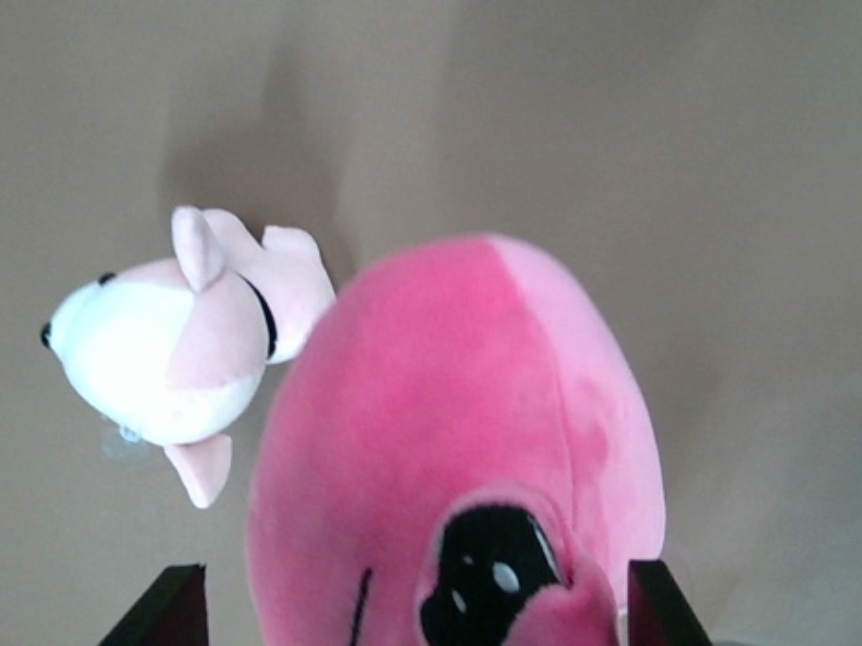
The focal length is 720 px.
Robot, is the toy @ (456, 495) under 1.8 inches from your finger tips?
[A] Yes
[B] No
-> A
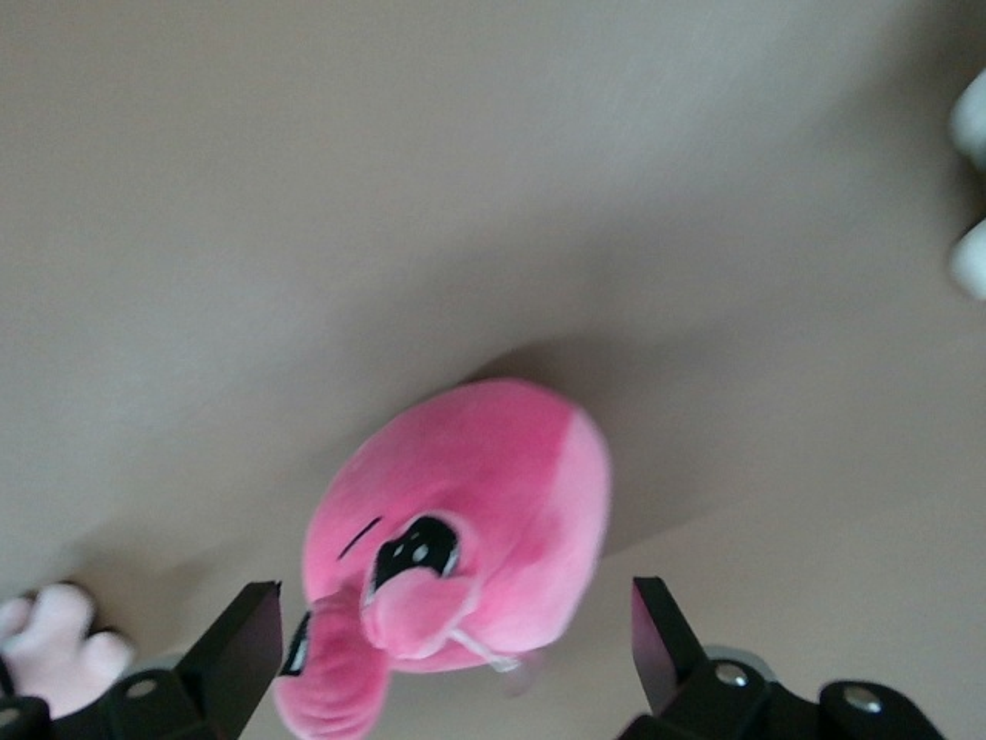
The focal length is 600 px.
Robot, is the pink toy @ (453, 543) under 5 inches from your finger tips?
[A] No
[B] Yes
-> B
